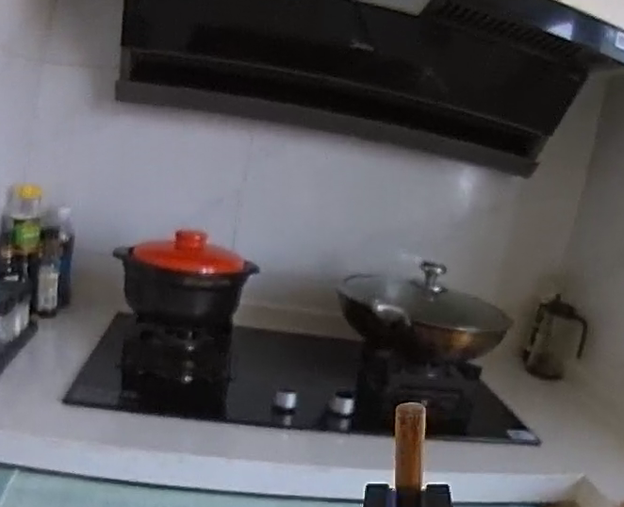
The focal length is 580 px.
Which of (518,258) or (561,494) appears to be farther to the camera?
(518,258)

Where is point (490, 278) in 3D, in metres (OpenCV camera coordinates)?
(0.414, 0.053, 1.314)

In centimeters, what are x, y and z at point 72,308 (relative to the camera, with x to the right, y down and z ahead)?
(-50.3, 9.7, 114.3)

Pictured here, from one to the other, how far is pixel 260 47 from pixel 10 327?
64.6 cm

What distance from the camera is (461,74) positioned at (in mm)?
1057

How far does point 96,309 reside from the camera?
3.842 ft

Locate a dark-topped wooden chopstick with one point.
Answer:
(410, 444)

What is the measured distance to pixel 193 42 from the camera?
1009 mm

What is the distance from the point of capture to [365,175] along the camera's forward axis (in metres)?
1.246

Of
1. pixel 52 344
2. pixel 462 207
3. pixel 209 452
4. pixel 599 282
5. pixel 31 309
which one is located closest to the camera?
pixel 209 452

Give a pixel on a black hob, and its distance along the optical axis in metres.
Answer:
(295, 391), 0.845 metres

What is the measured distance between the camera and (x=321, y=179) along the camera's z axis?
48.65 inches

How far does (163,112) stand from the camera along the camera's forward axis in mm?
1170

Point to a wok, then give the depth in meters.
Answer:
[426,313], 0.921 meters

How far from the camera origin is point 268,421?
0.811m

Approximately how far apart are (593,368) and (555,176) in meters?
0.465

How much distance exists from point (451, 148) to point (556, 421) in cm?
58.6

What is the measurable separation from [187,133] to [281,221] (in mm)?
277

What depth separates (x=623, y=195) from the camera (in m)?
1.135

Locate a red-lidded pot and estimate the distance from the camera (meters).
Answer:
(185, 276), 0.886 meters

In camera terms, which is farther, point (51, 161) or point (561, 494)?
point (51, 161)
